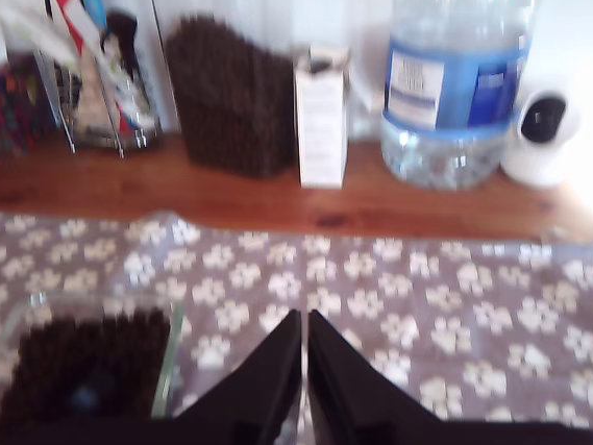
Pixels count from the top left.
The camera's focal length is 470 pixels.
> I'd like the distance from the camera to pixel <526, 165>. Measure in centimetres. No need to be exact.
The range from the camera to pixel <526, 165> is 57 centimeters.
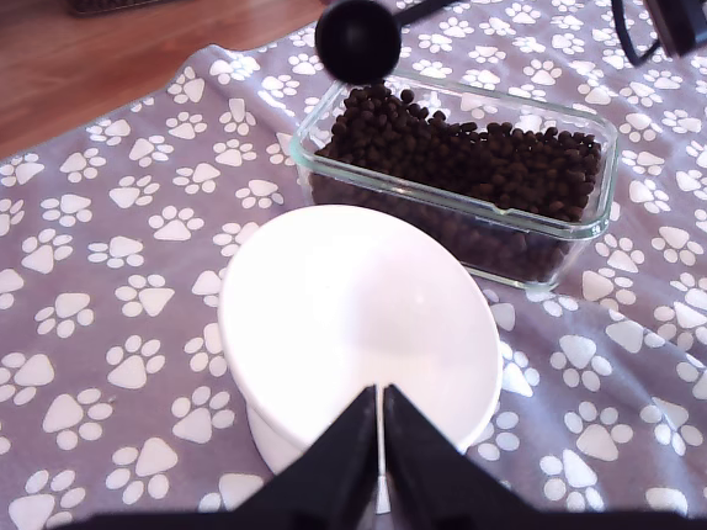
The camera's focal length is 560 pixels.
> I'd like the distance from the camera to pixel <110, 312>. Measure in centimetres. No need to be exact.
The range from the camera to pixel <110, 312> is 33 centimeters.
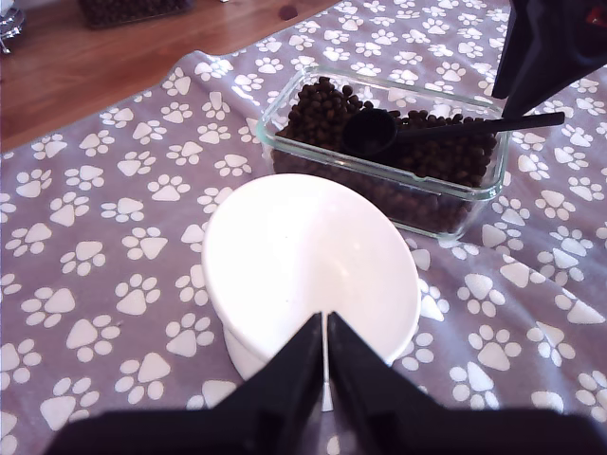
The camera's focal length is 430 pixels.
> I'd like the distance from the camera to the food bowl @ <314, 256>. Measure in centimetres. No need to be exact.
The range from the camera to the food bowl @ <314, 256> is 28 centimeters.
